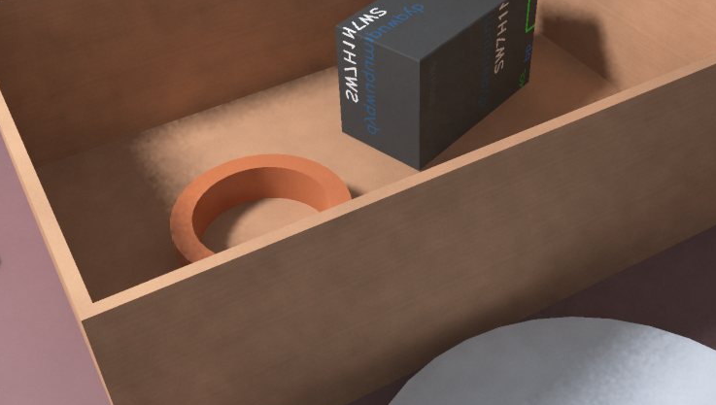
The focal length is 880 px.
1. Give me the depth of the spot at pixel column 464, row 398.
A: 1371 millimetres
B: 399 millimetres
C: 740 millimetres
B
2. Please tell me the depth of the box at column 435, row 57 as seen from the camera.
A: 159 millimetres
B: 280 millimetres
C: 492 millimetres
D: 91 millimetres
C
3. In this image, is the spot at pixel column 94, row 134 over 200 millimetres away from the camera?
A: No
B: Yes
B
4. Tell me if the spot at pixel column 153, row 318 is nearer to the camera than 700 millimetres.
A: Yes
B: No
A
5. For this image, determine the depth of the spot at pixel column 69, row 0.
A: 110 millimetres
B: 500 millimetres
C: 235 millimetres
B
6. What's the camera's distance to the spot at pixel column 500, row 78?
A: 1132 millimetres
B: 4560 millimetres
C: 564 millimetres
D: 2272 millimetres
C
